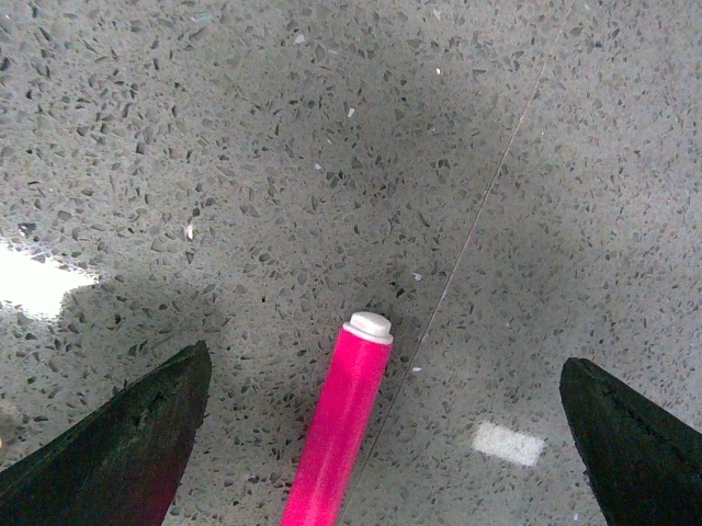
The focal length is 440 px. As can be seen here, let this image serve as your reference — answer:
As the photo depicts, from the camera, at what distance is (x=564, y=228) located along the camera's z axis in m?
0.156

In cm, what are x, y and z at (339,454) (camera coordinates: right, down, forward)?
(-0.3, 5.1, 11.8)

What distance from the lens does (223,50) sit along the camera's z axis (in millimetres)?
111

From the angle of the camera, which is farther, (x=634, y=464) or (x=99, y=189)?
(x=99, y=189)

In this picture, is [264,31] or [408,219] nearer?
[264,31]

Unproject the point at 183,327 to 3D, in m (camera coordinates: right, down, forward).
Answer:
(-0.044, 0.015, 0.114)

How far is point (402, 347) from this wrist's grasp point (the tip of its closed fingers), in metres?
0.038

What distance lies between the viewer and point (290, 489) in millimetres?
130

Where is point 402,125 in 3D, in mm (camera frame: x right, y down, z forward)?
(15, -43, 130)

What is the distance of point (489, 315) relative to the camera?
148mm

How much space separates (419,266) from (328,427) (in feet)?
0.180

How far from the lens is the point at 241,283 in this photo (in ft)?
0.389

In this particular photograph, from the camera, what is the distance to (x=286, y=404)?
126mm

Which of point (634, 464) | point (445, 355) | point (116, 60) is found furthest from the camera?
point (445, 355)

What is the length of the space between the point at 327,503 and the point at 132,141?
10.8cm

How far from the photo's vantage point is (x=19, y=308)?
0.331 feet

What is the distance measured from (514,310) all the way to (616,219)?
0.187 ft

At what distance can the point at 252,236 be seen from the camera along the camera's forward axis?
4.65 inches

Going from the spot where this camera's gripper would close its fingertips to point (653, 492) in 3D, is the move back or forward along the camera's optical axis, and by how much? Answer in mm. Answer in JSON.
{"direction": "back", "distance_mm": 26}

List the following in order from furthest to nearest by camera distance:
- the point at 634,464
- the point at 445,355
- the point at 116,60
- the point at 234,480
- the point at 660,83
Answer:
1. the point at 660,83
2. the point at 445,355
3. the point at 234,480
4. the point at 116,60
5. the point at 634,464

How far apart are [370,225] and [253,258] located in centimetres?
3.5

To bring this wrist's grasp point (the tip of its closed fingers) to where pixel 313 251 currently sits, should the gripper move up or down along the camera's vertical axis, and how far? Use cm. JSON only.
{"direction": "up", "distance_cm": 2.7}

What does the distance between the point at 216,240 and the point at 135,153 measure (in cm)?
2.8

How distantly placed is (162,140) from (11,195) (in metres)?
0.035

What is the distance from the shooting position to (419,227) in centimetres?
13.6

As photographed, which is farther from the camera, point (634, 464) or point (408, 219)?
point (408, 219)

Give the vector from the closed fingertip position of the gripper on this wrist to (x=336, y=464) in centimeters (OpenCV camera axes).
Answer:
(-1.2, 3.1, 1.8)
